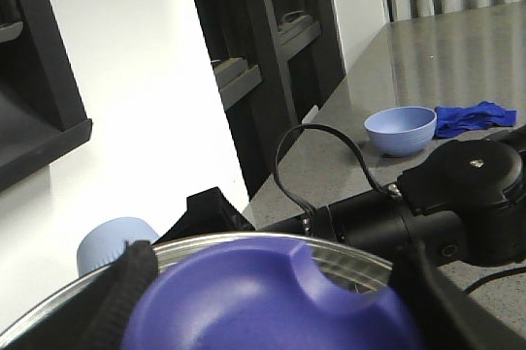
If this image were displayed mirrored, would the blue bowl at column 396, row 133 show up on the left or right half? Answer: left
Would the blue cloth at column 454, row 120 have to move leftward in the picture to reach its centre? Answer: yes
In the picture, is moving to the blue cloth at column 454, row 120 from the centre a move towards or away from the right edge? Answer: towards
If a grasp were aimed at the exact centre of this view, on which side of the blue bowl at column 396, row 133 would the gripper close, left or right? Answer: left
